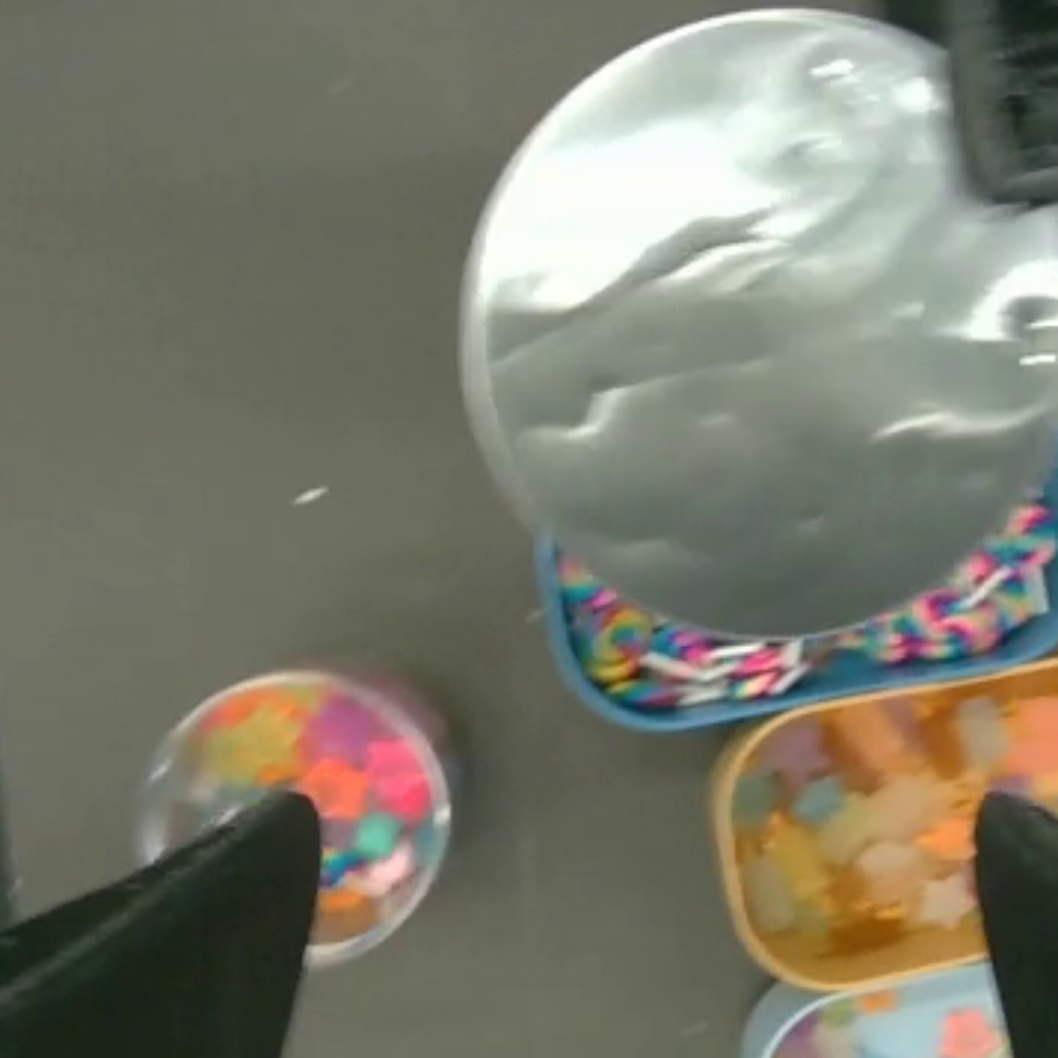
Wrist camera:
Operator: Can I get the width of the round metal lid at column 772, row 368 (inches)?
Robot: Approximately 2.9 inches.
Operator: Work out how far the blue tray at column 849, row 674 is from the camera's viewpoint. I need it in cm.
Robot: The depth is 41.6 centimeters.
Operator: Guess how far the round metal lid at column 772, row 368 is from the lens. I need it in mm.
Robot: Close to 157 millimeters.
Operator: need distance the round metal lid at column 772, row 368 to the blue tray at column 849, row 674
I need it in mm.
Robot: Just about 267 millimeters.
